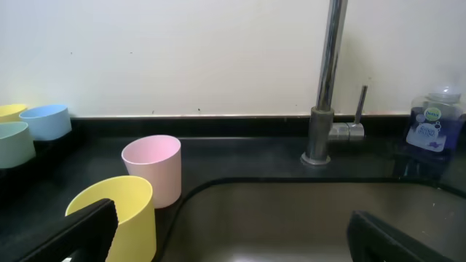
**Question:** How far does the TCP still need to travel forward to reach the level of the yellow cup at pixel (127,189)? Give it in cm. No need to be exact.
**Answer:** 13

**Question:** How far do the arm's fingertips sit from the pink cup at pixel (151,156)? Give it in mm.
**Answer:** 268

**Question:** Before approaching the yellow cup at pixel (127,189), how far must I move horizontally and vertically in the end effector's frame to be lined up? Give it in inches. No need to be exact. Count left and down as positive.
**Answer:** +5, +4

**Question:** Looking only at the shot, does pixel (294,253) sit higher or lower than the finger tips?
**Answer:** lower

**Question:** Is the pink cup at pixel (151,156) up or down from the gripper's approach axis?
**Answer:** down

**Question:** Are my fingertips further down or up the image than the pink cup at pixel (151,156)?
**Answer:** down

